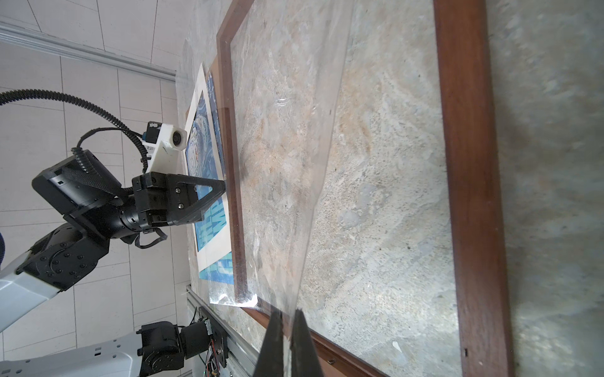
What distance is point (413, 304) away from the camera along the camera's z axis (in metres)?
0.144

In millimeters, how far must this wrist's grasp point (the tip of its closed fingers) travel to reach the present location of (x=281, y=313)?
196

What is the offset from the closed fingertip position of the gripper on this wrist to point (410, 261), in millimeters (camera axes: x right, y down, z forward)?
(83, -13, 51)

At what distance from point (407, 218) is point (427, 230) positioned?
0.045ft

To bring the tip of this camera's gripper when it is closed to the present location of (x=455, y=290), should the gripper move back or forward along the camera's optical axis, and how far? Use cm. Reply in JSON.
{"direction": "forward", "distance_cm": 2.8}

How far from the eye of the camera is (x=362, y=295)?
177mm

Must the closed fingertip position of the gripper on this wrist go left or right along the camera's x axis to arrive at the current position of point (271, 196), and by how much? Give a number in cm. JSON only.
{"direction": "left", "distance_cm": 2.7}

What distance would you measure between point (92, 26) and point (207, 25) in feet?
1.391

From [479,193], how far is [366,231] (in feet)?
0.254

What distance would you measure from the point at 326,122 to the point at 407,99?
2.91 inches

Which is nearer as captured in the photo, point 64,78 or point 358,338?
point 358,338

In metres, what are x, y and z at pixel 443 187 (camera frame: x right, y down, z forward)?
(0.092, -0.009, 0.127)

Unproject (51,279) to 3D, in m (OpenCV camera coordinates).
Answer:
(-0.325, 0.095, 0.284)

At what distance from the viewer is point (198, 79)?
0.513 meters

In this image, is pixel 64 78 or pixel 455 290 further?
pixel 64 78

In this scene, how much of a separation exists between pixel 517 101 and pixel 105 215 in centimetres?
44.1

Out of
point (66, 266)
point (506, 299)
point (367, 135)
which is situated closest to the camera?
point (506, 299)

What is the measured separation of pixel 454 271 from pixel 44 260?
45.2cm

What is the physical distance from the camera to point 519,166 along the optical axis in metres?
0.102

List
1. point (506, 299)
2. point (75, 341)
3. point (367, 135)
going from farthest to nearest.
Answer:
point (75, 341), point (367, 135), point (506, 299)

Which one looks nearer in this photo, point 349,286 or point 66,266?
point 349,286

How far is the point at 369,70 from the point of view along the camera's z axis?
16.1 centimetres

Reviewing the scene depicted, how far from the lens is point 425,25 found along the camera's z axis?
0.130 m

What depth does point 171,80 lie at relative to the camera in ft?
2.651

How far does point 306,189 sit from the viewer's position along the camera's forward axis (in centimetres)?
22.5

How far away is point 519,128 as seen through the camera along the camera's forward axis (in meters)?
0.102

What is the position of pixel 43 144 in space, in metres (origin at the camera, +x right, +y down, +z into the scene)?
(-0.725, -0.164, 0.617)
